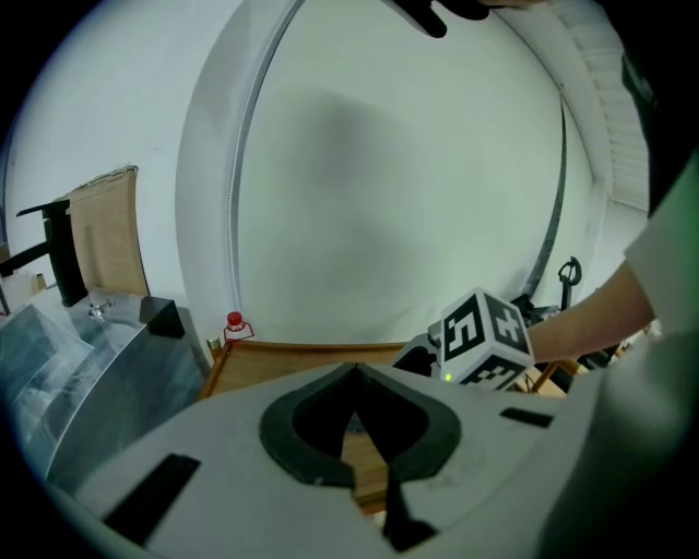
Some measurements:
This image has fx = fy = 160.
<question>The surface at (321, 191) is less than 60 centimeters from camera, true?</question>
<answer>yes</answer>
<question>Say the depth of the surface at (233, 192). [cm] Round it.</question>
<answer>around 29 centimeters</answer>
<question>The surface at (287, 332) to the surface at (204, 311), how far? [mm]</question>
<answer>around 237 millimeters</answer>
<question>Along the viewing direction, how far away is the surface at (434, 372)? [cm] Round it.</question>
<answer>around 17 centimeters</answer>
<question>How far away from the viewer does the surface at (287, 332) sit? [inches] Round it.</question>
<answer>around 18 inches</answer>
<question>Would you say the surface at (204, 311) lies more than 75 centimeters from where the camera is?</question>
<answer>no</answer>
